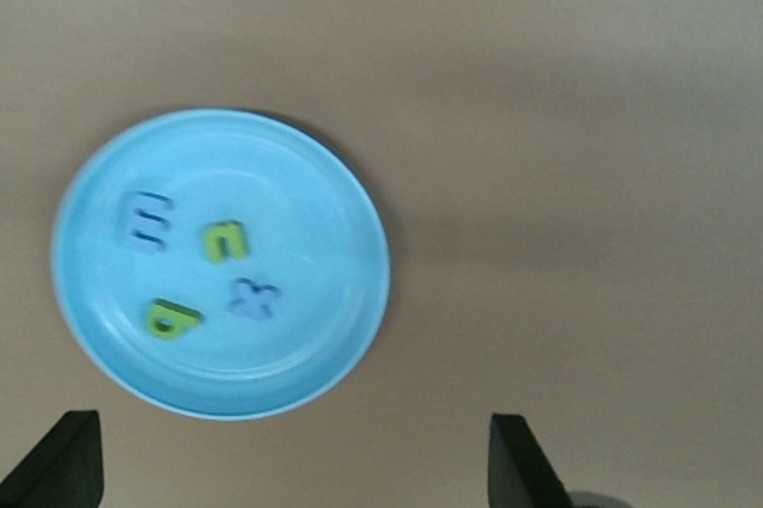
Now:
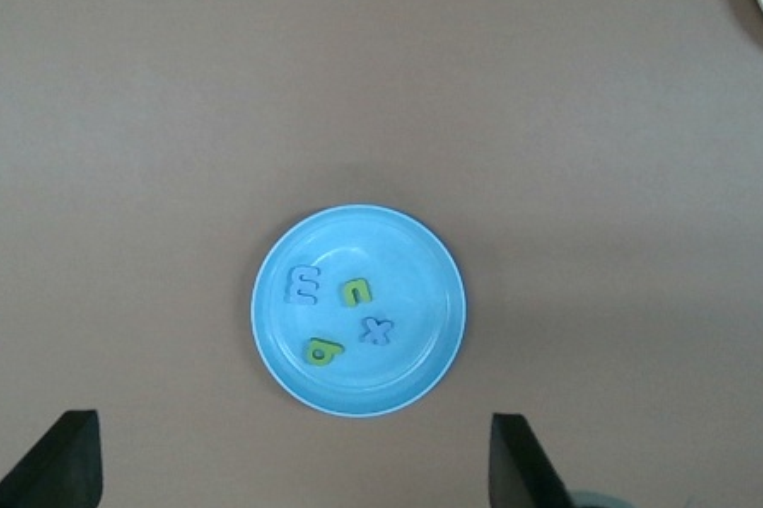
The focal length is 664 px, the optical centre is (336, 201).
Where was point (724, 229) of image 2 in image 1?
out of view
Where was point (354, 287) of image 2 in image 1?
[221, 234]
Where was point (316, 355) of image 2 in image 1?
[161, 325]
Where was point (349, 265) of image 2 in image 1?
[215, 199]
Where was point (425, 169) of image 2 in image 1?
[352, 57]
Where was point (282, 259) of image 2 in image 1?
[110, 181]
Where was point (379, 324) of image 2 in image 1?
[257, 291]
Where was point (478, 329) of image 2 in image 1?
[409, 308]
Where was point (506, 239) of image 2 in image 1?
[468, 180]
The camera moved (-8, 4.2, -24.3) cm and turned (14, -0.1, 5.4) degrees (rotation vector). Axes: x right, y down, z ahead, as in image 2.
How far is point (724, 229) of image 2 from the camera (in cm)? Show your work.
Same point in image 1: out of view, so can't triangulate
Estimated depth ≈ 65.5 cm
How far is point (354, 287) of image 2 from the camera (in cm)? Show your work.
Same point in image 1: (221, 234)
Lens distortion: small
With the camera's turn undone = (221, 234) rotated by (-14, 0.1, -5.4) degrees = (229, 413)
Disparity in y = 413 − 287 = 126 px
Pixels from centre = 413 − 201 = 212 px
Depth = (focal length × move down − pixels from centre × move ahead) ÷ disparity = (664 × 4.2 − 212 × (-24.3)) ÷ 126 = (2788.8 − (-5151.6)) ÷ 126 = 7940.4 ÷ 126 = 63.0 cm
